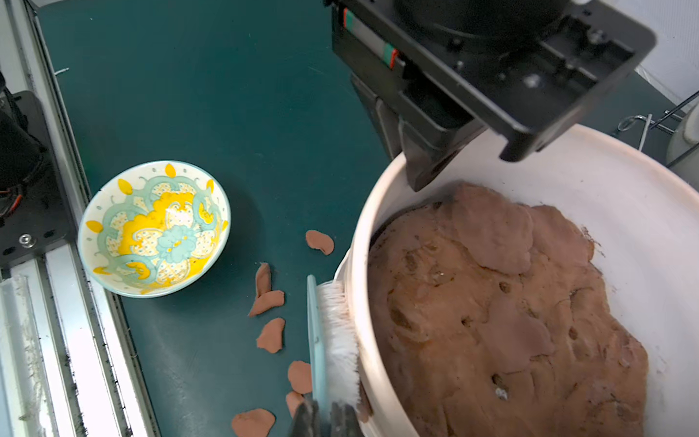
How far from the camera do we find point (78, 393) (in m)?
0.25

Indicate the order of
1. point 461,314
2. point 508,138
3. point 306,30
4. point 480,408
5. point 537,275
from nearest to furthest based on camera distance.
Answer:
point 508,138 → point 480,408 → point 461,314 → point 537,275 → point 306,30

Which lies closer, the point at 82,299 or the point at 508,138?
the point at 508,138

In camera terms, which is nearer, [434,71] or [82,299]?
[434,71]

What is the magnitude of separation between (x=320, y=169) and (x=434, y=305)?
23.2cm

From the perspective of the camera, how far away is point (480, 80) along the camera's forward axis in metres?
0.12

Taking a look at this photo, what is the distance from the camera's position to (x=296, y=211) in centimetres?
36.1

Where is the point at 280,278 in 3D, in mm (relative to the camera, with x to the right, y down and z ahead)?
(-71, 58, 324)

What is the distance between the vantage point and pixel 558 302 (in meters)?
0.22

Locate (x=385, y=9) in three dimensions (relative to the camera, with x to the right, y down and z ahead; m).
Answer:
(0.013, -0.073, 0.131)

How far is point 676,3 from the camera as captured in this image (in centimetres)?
51.0

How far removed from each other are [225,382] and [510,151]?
27.5 centimetres

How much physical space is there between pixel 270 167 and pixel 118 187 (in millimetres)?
158

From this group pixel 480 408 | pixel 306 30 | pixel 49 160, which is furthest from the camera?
pixel 306 30

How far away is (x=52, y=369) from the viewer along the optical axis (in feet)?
0.84

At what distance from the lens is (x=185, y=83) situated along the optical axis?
42.4cm

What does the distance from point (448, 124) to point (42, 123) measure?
46.0cm

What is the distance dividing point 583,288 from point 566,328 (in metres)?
0.03

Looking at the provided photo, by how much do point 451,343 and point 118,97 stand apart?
0.46 metres

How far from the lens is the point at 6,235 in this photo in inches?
11.35

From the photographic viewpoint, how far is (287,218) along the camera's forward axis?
1.167ft

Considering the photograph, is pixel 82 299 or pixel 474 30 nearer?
pixel 474 30

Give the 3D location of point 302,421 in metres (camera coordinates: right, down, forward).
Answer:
(-0.012, 0.049, 0.080)
